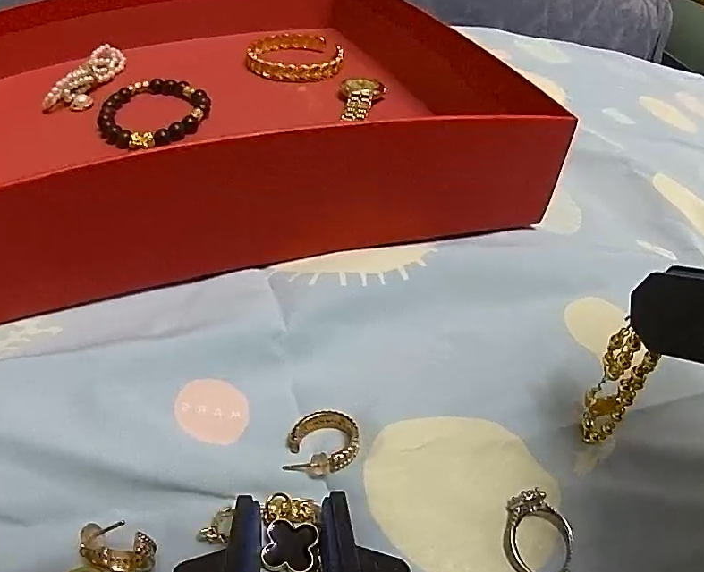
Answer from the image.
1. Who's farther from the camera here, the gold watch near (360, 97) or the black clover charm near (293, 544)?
gold watch
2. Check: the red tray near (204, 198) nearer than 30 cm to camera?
Yes
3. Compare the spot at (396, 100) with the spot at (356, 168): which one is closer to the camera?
spot at (356, 168)
